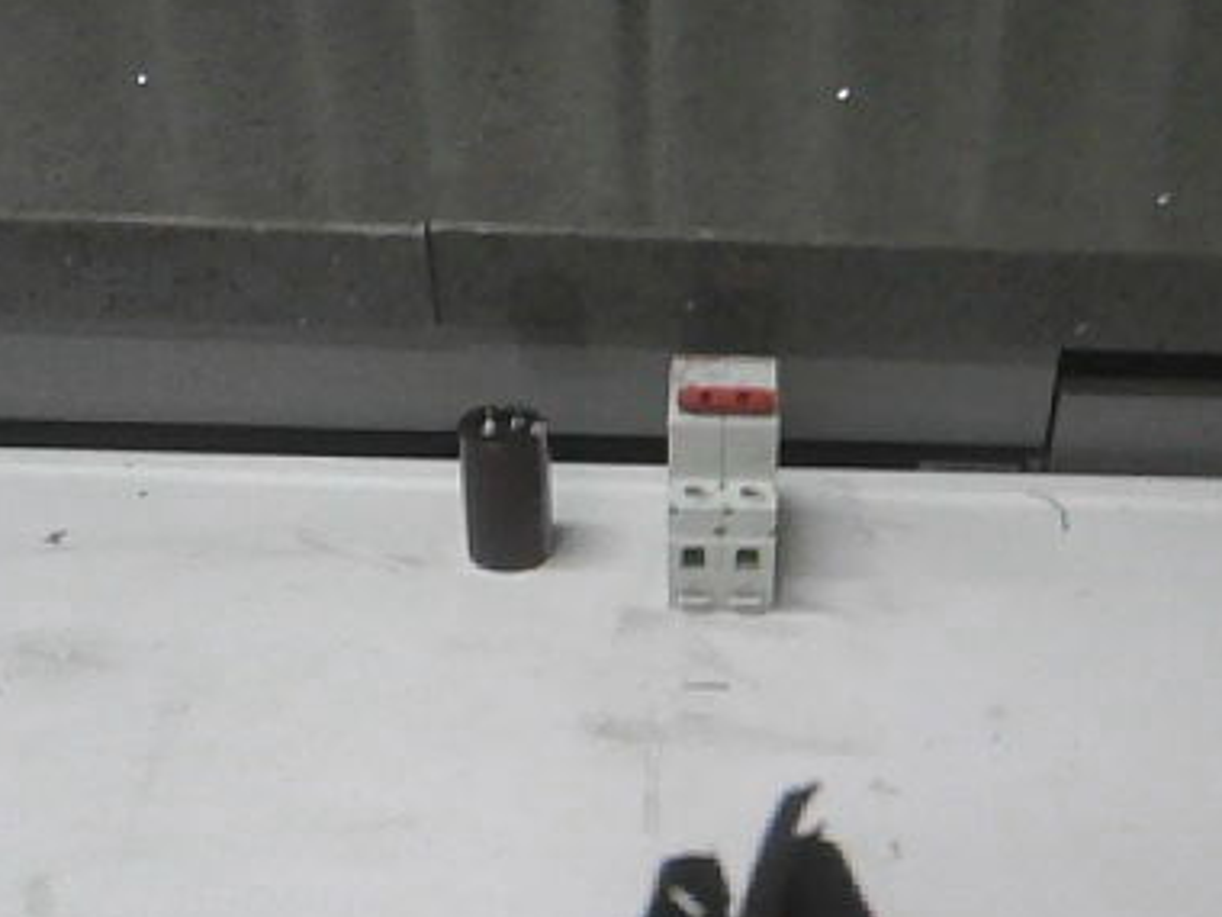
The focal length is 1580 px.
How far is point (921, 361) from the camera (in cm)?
58.3
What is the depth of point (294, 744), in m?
0.461
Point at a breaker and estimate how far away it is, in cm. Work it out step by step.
Location: (721, 400)
Edge pixels: (725, 358), (725, 606)
Size in the image = 606 − 358 = 248 px
Actual size ≈ 8.1 cm
Depth = focal length × actual size / size in the image = 1580 × 8.1 / 248 = 51.6 cm
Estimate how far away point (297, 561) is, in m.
0.539
